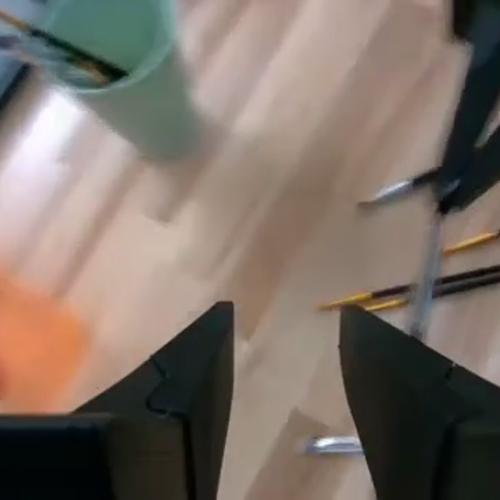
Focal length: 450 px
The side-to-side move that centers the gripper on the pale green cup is 89 mm left.
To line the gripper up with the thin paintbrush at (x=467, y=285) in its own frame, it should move 129 mm right and 59 mm down.
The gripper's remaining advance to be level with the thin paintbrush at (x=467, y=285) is 164 mm.
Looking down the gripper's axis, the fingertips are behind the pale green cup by 222 mm.
